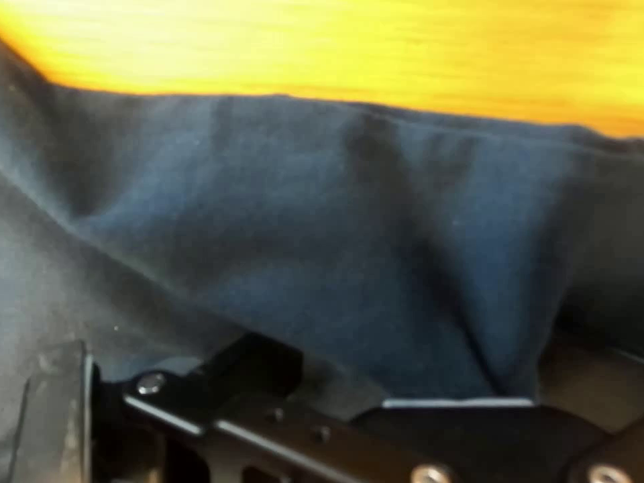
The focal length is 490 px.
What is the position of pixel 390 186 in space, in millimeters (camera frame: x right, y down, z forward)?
(18, -15, 133)

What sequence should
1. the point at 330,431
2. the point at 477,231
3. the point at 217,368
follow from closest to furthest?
the point at 330,431 < the point at 217,368 < the point at 477,231

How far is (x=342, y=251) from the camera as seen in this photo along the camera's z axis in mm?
133

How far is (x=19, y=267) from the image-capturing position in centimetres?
14.7

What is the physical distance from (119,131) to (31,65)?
29mm

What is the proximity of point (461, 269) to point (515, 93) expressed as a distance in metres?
0.05

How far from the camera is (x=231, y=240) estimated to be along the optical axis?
0.13m

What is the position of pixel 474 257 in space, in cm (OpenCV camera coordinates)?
(4.0, 0.4, 13.1)

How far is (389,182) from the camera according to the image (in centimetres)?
13.3

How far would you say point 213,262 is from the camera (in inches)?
5.32

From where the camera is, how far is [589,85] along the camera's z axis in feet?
0.41

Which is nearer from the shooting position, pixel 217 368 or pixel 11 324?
pixel 217 368

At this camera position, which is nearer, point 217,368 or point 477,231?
point 217,368

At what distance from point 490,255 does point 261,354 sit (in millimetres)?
64

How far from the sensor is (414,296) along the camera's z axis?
0.437 feet

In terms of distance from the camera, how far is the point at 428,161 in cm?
13.3

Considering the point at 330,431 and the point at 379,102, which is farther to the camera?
the point at 379,102

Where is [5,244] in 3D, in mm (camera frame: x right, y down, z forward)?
(-95, 1, 147)

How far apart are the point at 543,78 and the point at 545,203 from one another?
0.03 m

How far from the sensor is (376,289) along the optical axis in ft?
0.43

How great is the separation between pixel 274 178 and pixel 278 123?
0.049 ft

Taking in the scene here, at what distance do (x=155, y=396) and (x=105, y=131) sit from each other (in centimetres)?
8.1

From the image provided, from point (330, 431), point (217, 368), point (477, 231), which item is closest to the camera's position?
point (330, 431)
